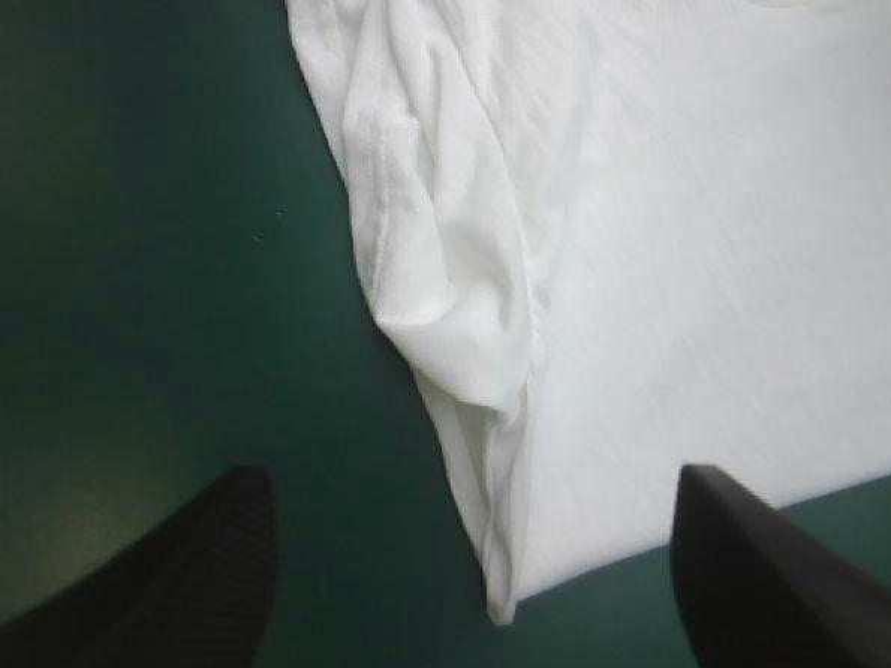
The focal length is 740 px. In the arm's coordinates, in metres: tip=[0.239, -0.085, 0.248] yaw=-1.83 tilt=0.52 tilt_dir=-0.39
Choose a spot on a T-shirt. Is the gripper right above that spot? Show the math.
T-shirt: pixel (706, 268)
Where the gripper would land: (446, 470)
Offset right in the picture ~ 0.110 m
Offset up in the picture ~ 0.079 m
Picture right, in the arm's axes = (cos(yaw), sin(yaw)) = (cos(-1.83), sin(-1.83)) = (-0.256, -0.967)
Picture up, in the arm's axes = (-sin(yaw), cos(yaw)) = (0.967, -0.256)
Move = offset right * picture right + offset up * picture up = 0.110 * (-0.256, -0.967) + 0.079 * (0.967, -0.256) = (0.048, -0.127) m
Target = tip + move = (0.239, -0.085) + (0.048, -0.127) = (0.287, -0.212) m
Length of the move = sqrt(0.048**2 + (-0.127)**2) = 0.136 m
Lined up (within 0.02 m)? 0.136 >= 0.02, so no
